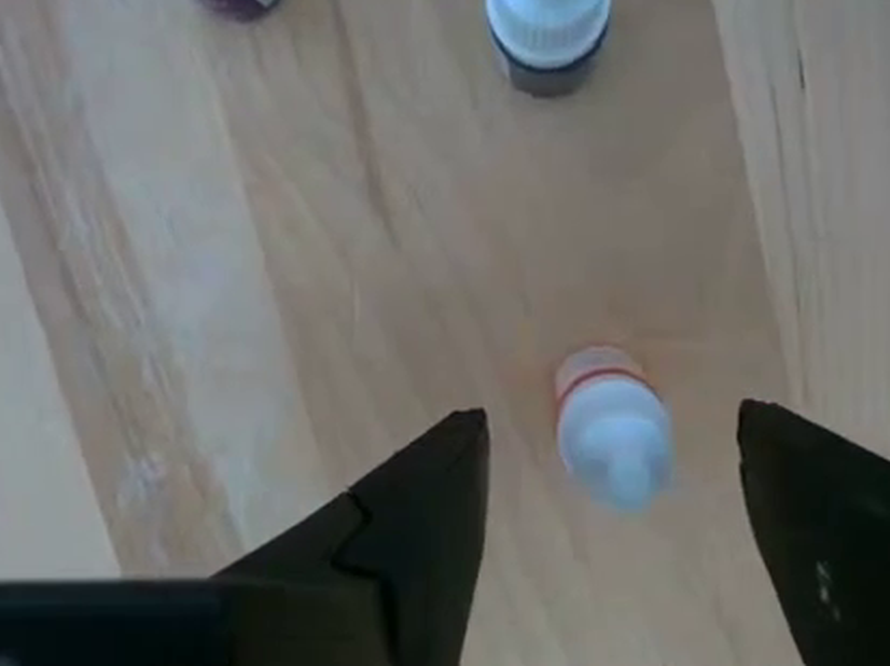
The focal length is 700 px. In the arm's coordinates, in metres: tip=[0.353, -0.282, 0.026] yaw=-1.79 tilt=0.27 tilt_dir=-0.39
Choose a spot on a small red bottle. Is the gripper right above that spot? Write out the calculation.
Small red bottle: pixel (608, 423)
Going straight down, the gripper lands at: (608, 422)
Error right in the image ≈ -0.001 m
Error up in the image ≈ 0.002 m
Image right, in the arm's axes = (cos(yaw), sin(yaw)) = (cos(-1.79), sin(-1.79)) = (-0.217, -0.976)
Image up, in the arm's axes = (-sin(yaw), cos(yaw)) = (0.976, -0.217)
Move = error right × image right + error up × image up = -0.001 × (-0.217, -0.976) + 0.002 × (0.976, -0.217) = (0.002, 0.001) m
New position = tip + move = (0.353, -0.282) + (0.002, 0.001) = (0.355, -0.281) m
Length of the move = √(0.002² + 0.001²) = 0.002 m
Lined up (within 0.02 m)? 0.002 < 0.02, so yes
